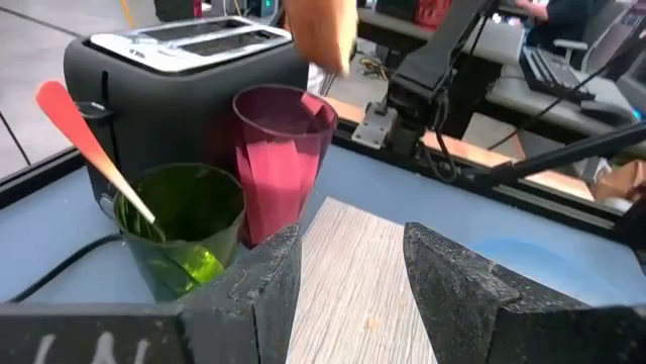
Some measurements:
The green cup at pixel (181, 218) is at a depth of 281 millimetres.
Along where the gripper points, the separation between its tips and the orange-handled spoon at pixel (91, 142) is 109 millimetres.
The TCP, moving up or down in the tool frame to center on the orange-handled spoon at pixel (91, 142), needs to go 10 millimetres up.
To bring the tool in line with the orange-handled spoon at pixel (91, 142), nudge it left.
